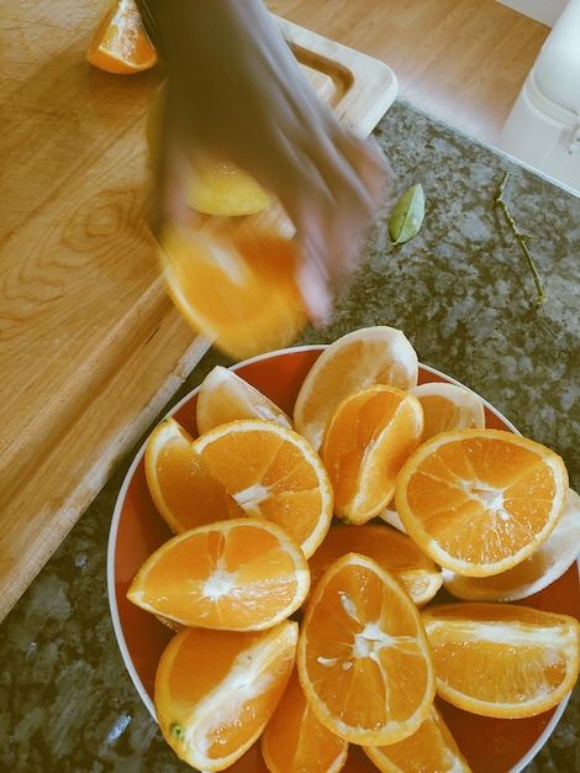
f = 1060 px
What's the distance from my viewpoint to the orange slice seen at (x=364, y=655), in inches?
That's 16.4 inches.
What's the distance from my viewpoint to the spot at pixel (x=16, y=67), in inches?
That's 22.5 inches.
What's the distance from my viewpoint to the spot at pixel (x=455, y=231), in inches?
That's 22.8 inches.
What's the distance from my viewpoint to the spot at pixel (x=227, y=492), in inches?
That's 17.9 inches.
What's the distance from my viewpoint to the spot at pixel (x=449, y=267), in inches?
That's 22.4 inches.
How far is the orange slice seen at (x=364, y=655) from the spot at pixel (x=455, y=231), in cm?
Roughly 25.7 centimetres in a straight line.
